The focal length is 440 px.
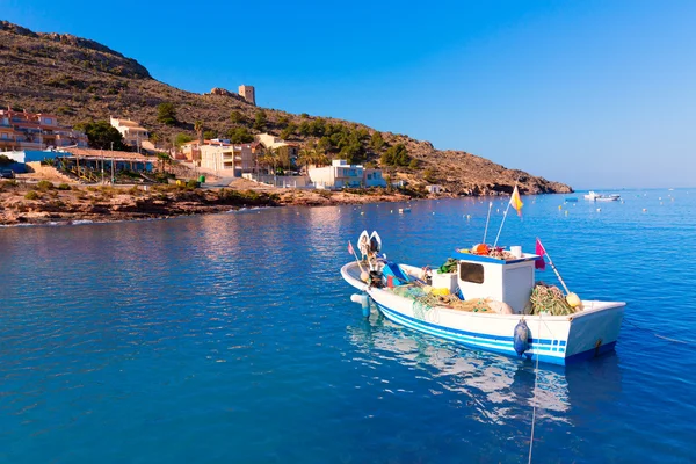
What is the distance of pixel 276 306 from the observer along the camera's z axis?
809 inches

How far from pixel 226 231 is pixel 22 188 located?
35273 mm

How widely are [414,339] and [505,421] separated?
5.87m

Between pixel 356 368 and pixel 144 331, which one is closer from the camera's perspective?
pixel 356 368

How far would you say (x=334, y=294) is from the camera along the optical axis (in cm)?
2284

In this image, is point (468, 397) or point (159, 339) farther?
point (159, 339)

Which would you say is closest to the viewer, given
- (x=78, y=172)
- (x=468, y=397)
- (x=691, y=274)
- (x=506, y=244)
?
(x=468, y=397)

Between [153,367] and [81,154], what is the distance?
77.9 meters

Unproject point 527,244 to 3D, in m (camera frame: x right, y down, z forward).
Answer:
(16.18, 1.10, 39.94)

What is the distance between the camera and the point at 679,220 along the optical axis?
2394 inches

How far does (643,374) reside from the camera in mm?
13086

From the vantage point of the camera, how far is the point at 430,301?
1647cm

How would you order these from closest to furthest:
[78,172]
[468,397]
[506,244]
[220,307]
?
1. [468,397]
2. [220,307]
3. [506,244]
4. [78,172]

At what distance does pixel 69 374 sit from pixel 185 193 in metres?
65.5

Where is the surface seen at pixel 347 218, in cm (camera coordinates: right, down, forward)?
(-9, -197, 6544)

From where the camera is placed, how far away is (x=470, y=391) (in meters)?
12.1

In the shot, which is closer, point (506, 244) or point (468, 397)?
point (468, 397)

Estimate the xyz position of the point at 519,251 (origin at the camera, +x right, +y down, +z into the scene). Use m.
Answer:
(5.90, 0.66, 15.25)

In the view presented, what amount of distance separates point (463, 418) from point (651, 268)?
77.9ft

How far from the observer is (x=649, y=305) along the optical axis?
19891mm

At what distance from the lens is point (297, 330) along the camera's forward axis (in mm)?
17266

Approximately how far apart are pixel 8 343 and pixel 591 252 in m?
36.8

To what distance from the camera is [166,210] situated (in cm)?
6775
